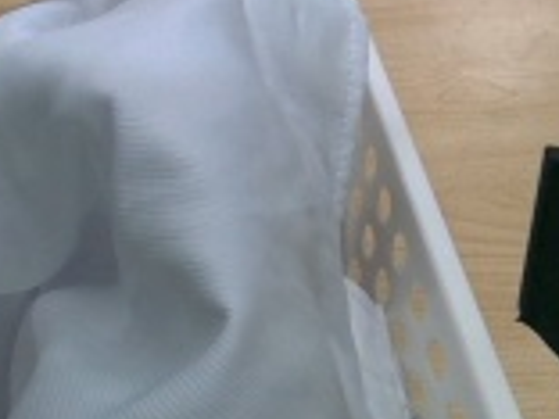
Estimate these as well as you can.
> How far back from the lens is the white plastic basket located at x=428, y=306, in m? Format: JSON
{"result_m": 0.177}
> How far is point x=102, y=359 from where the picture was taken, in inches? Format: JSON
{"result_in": 4.0}
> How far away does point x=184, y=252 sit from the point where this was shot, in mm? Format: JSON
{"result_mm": 99}
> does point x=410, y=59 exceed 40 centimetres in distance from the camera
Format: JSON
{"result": false}
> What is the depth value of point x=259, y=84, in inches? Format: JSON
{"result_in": 5.1}
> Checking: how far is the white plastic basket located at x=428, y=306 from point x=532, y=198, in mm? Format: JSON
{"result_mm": 130}
